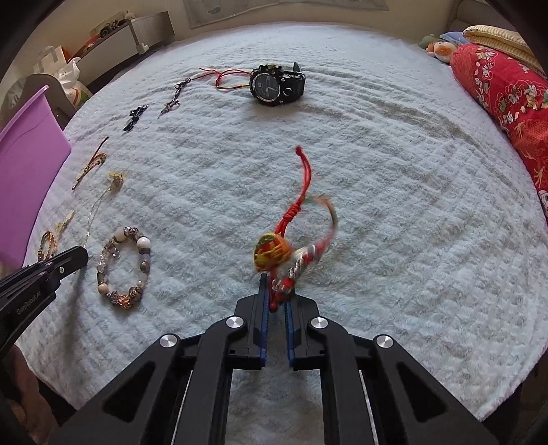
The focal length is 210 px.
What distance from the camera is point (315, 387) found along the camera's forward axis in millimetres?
93

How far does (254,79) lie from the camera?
0.661 feet

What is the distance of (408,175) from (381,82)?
22.4 centimetres

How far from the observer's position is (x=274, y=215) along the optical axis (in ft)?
0.47

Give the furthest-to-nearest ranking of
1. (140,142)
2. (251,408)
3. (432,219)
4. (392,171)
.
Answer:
(140,142) > (392,171) > (432,219) > (251,408)

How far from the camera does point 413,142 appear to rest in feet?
0.57

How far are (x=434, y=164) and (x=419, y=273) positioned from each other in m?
0.12

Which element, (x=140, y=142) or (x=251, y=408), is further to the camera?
(x=140, y=142)

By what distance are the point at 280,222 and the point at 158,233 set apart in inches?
3.77

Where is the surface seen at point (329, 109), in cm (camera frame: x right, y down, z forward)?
(6.0, -13.7, 19.9)

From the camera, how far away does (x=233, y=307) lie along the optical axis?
0.387 ft

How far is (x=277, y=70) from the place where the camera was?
18.2cm

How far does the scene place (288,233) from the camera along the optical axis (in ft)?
0.45

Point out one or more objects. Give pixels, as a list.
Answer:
- red charm bracelet (274,250)

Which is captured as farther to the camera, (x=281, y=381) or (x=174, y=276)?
(x=174, y=276)

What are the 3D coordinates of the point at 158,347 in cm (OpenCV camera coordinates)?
(-4.2, 4.1, 6.0)

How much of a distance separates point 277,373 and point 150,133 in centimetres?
29.3

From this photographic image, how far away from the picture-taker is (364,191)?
149 millimetres
